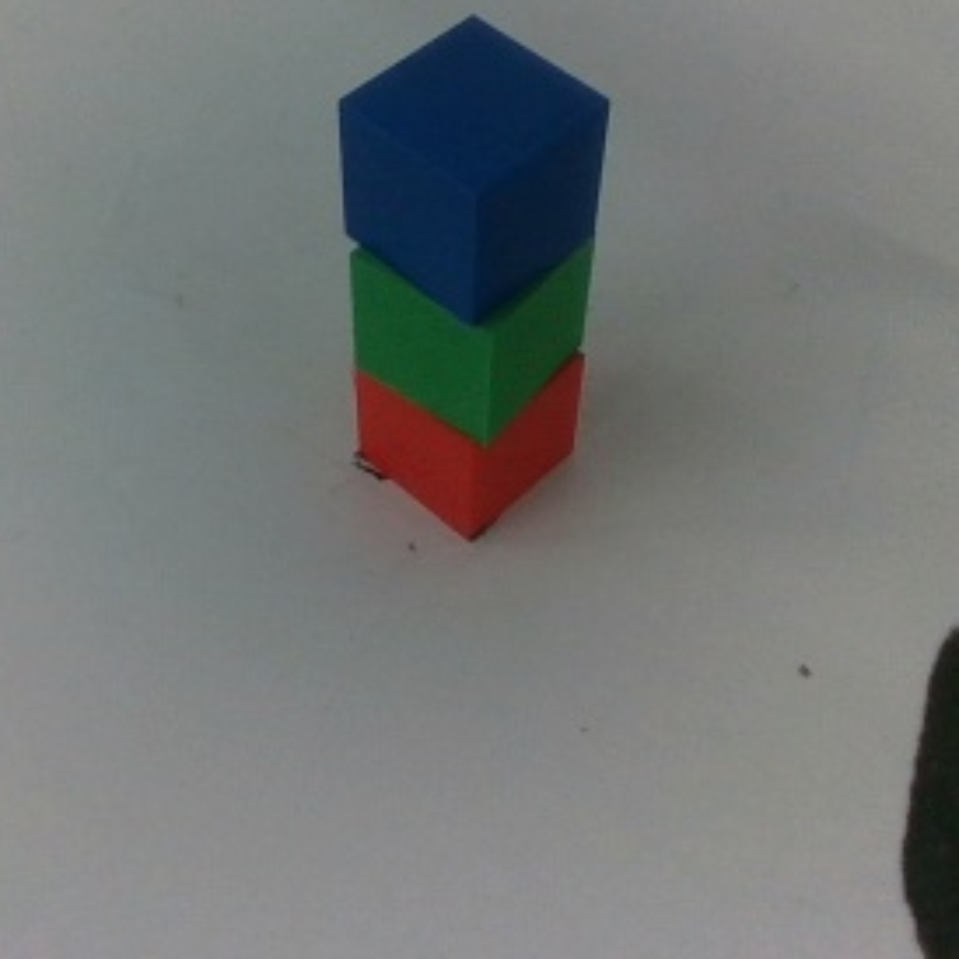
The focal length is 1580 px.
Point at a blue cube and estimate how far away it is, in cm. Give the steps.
Pixel: (474, 124)
Edge pixels: (368, 84), (580, 245)
Apparent size = sqrt((580 - 368)^2 + (245 - 84)^2) = 266 px
Actual size: about 7.1 cm
Depth = focal length * actual size / apparent size = 1580 * 7.1 / 266 = 42.2 cm
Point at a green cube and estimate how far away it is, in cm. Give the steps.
Pixel: (460, 365)
Edge pixels: (356, 348), (580, 341)
Apparent size = sqrt((580 - 356)^2 + (348 - 341)^2) = 224 px
Actual size: about 6.5 cm
Depth = focal length * actual size / apparent size = 1580 * 6.5 / 224 = 45.8 cm
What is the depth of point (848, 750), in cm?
44.6
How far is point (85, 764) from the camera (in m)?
0.45
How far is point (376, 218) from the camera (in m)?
0.41
